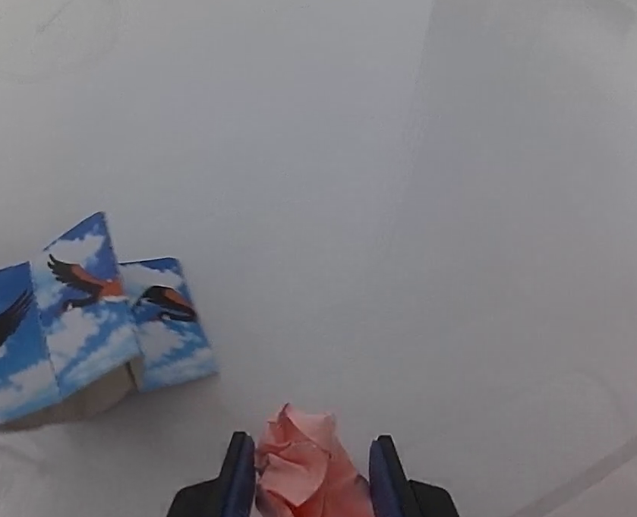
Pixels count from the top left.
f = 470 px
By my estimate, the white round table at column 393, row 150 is 205 mm from the camera.
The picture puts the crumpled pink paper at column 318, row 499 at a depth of 99 mm.
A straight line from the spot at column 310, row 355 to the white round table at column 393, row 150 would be 102 mm long.
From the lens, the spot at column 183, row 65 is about 235 mm away.
